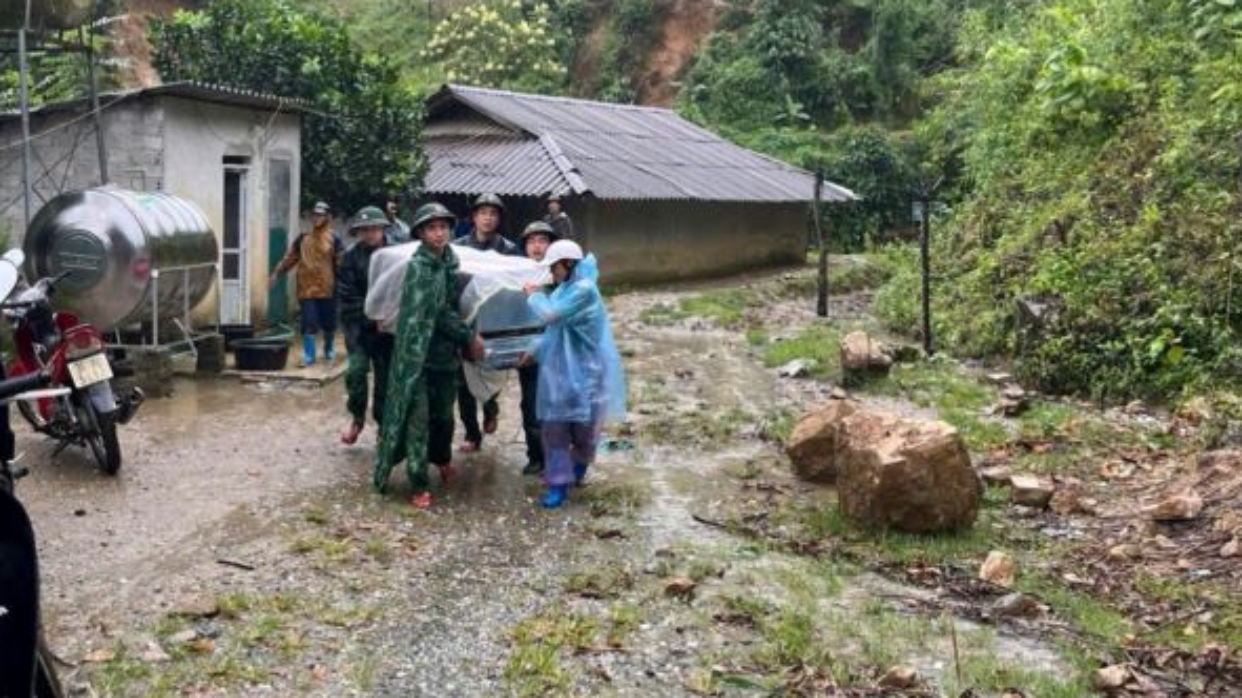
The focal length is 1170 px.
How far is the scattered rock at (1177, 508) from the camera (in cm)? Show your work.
Edges: (1151, 510), (1204, 506)
Actual size: about 27.8 cm
Size in the image = sqrt((1204 - 1151)^2 + (510 - 506)^2) = 53 px
Depth = focal length * actual size / size in the image = 1170 * 27.8 / 53 = 613.7 cm
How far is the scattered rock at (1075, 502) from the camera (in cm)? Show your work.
Edges: (1048, 502), (1096, 505)
Actual size: about 27.9 cm
Size in the image = sqrt((1096 - 1048)^2 + (505 - 502)^2) = 48 px
Depth = focal length * actual size / size in the image = 1170 * 27.9 / 48 = 680.1 cm
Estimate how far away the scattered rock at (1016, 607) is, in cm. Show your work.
Edges: (986, 609), (1040, 604)
Actual size: about 24.3 cm
Size in the image = sqrt((1040 - 986)^2 + (609 - 604)^2) = 54 px
Depth = focal length * actual size / size in the image = 1170 * 24.3 / 54 = 526.5 cm
